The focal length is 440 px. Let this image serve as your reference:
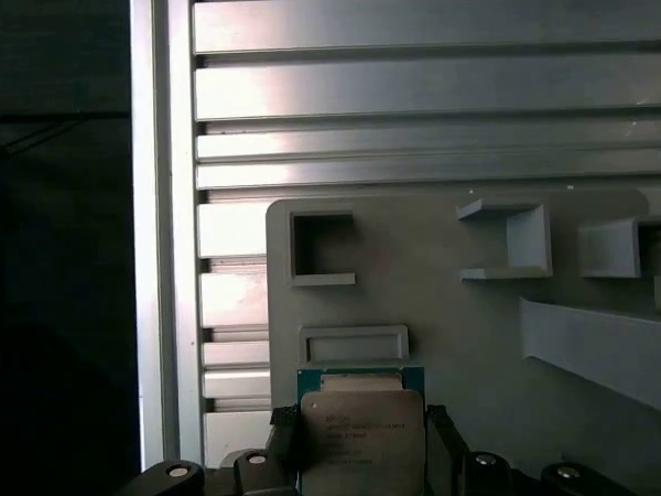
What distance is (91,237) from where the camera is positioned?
3.591ft

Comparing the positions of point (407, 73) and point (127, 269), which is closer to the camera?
point (407, 73)

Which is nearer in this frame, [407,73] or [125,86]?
[407,73]

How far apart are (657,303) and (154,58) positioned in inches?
12.80

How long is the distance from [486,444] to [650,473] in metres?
0.09

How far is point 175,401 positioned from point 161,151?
14.6 centimetres

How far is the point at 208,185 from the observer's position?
255 millimetres

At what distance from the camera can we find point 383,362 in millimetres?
234

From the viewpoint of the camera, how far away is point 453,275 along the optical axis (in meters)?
0.24

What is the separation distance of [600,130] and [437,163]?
9.9 cm

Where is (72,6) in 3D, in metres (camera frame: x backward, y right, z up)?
(-1.134, -0.670, 0.627)

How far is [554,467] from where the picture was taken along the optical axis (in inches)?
4.22

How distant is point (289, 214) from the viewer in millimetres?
208

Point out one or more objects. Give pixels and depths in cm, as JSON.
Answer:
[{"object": "cpu", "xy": [359, 444], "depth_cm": 14.8}]

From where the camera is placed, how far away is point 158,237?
0.25 metres

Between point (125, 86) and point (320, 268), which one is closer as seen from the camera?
point (320, 268)

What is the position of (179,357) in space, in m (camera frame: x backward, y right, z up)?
(-0.250, -0.087, -0.063)

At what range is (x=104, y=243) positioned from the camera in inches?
43.05
